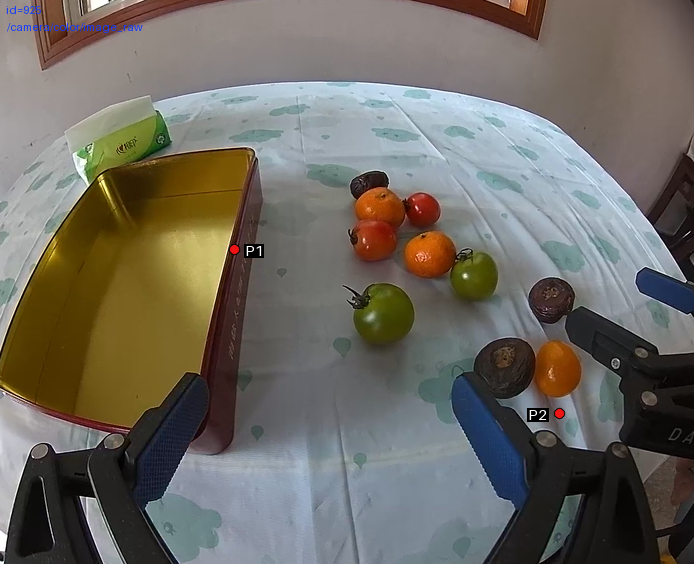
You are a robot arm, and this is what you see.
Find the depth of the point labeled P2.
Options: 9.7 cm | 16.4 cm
16.4 cm
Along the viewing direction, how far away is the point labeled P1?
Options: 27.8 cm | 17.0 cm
17.0 cm
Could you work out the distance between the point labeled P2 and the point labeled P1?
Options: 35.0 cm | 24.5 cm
24.5 cm
